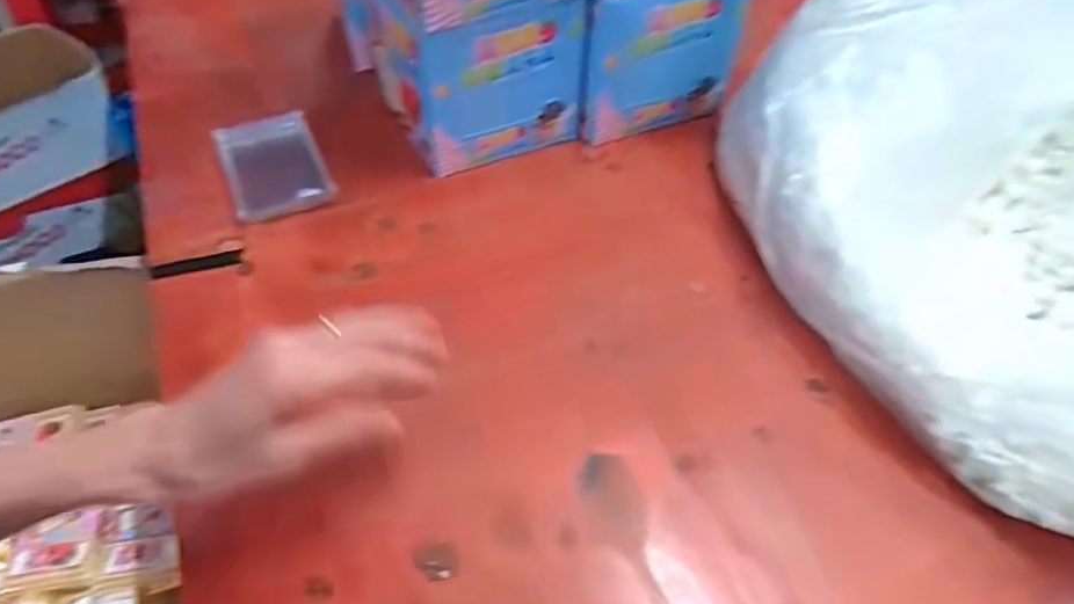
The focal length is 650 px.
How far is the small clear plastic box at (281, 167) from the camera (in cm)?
57.5
